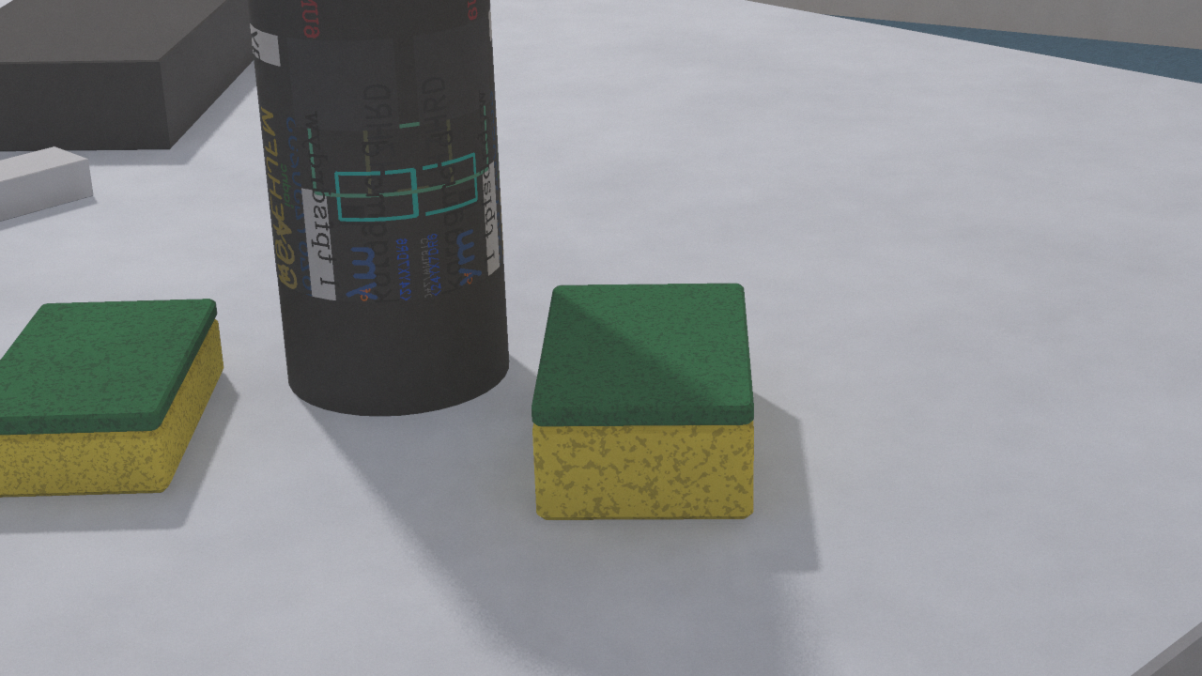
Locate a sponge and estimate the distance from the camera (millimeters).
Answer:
(644, 404), 502 millimeters

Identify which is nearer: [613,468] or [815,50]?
[613,468]

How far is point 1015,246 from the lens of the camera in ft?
2.340

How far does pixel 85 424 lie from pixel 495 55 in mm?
537

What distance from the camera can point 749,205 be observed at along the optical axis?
769mm

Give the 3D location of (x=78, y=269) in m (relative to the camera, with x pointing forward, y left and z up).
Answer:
(0.720, 0.209, 0.027)

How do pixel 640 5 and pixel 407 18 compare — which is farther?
pixel 640 5

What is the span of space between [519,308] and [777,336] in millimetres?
98

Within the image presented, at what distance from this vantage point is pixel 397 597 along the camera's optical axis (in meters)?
0.480

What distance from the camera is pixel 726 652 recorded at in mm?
451

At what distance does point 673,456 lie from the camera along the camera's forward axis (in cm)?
50.5

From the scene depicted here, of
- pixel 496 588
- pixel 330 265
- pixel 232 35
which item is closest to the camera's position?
pixel 496 588

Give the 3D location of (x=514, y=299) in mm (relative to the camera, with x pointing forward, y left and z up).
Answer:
(676, 33, 14)

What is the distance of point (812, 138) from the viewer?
85.7cm

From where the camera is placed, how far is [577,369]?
52.5 centimetres

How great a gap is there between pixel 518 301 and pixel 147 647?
0.248 meters

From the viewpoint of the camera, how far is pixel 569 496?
512 millimetres

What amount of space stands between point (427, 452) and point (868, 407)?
0.142m
